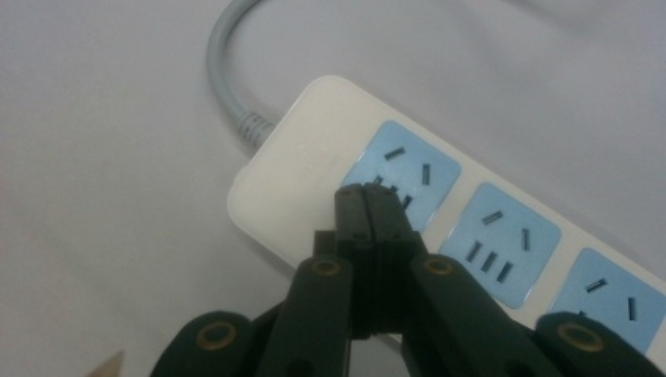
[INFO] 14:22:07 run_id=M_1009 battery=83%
Could you tell me how far apart pixel <379, 140> and the power strip at <313, 148> really are?
I'd say 0.025 m.
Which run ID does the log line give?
The run ID is M_1009.
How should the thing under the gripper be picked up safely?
Grip it by its outer casing, keeping the jaws out of the socket slots and not pulling on the cord.
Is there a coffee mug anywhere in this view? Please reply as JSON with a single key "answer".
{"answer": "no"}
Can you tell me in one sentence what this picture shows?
A dark robotic gripper hovers over a white power strip with light blue socket panels, lying on a pale surface.
